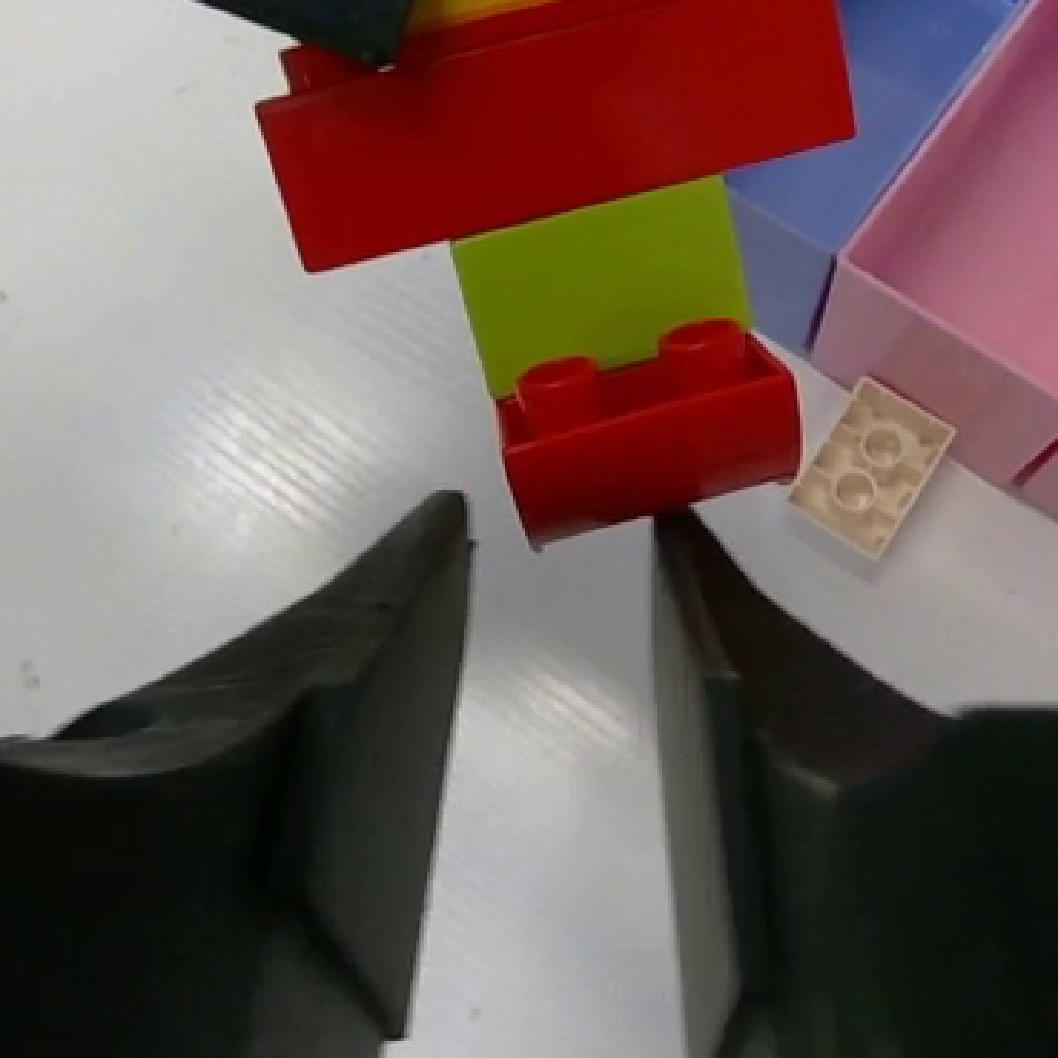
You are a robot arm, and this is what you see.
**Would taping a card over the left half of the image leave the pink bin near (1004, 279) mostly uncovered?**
yes

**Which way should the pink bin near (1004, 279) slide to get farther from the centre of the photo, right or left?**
right

